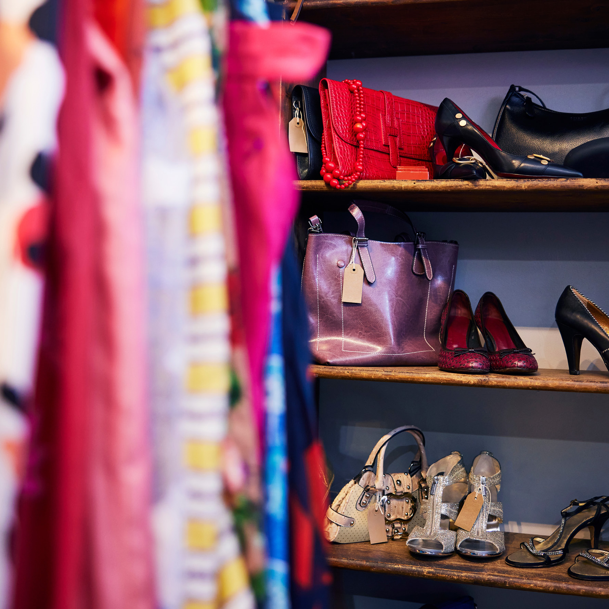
How long is it, the black pointed-toe pump at pixel <489, 150>?
23.4 cm

Tell me the distance from the camera to the black pointed-toe pump at pixel <489, 150>.
110.8 cm

Do you know how wide the purple leather tote bag at pixel <384, 295> is?
24.4 cm

